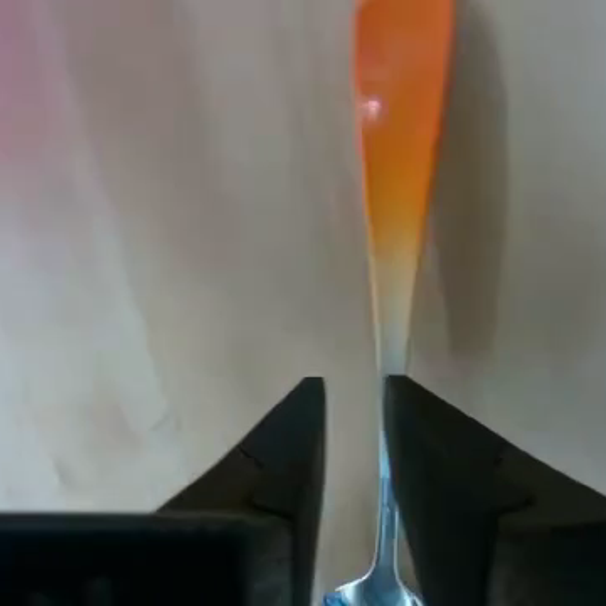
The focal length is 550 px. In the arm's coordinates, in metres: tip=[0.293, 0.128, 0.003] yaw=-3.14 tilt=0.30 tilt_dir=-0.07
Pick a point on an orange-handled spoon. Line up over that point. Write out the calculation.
Orange-handled spoon: at (404, 116)
Going straight down, the gripper lands at: (366, 393)
Error right in the picture ≈ 0.006 m
Error up in the picture ≈ 0.054 m
Picture right, in the arm's axes = (cos(yaw), sin(yaw)) = (cos(-3.14), sin(-3.14)) = (-1.000, -0.002)
Picture up, in the arm's axes = (-sin(yaw), cos(yaw)) = (0.002, -1.000)
Move = error right × picture right + error up × picture up = 0.006 × (-1.000, -0.002) + 0.054 × (0.002, -1.000) = (-0.006, -0.054) m
Goal = tip + move = (0.293, 0.128) + (-0.006, -0.054) = (0.287, 0.074) m
Length of the move = √((-0.006)² + (-0.054)²) = 0.054 m
Lined up before the move (within 0.02 m)? 0.054 ≥ 0.02, so no
